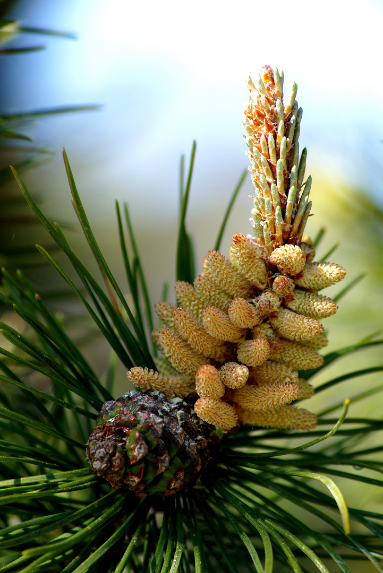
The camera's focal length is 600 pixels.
Find the true width of the green pine cone at column 150, row 444. In millimeters, please. Number only.
30

For this image, determine the depth of the green pine cone at column 150, row 444. In millimeters, please. Number only.
174

